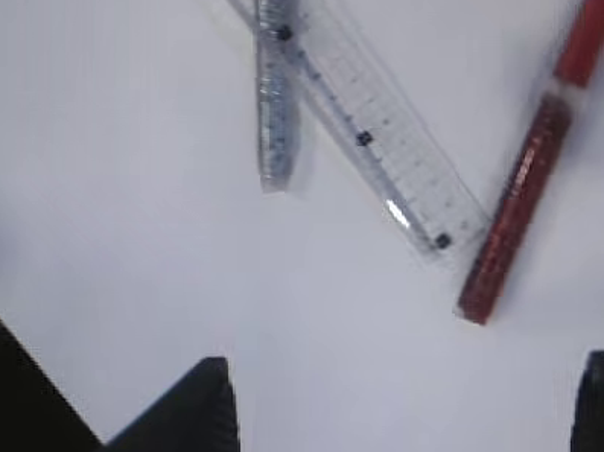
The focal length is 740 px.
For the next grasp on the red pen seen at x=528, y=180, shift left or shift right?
right

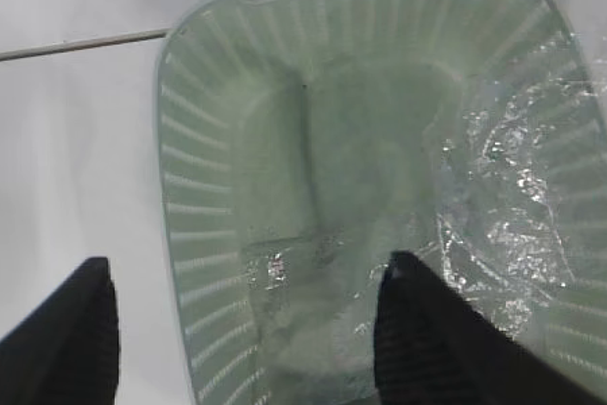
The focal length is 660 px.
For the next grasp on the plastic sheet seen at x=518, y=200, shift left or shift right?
right

